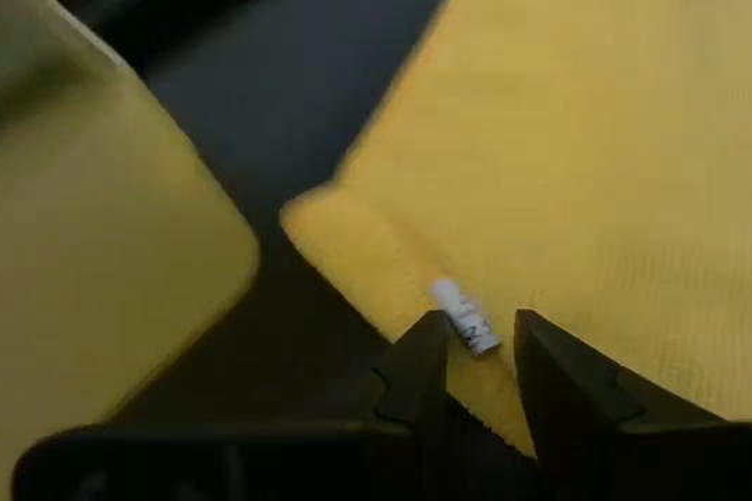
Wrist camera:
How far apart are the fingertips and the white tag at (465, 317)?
10 mm
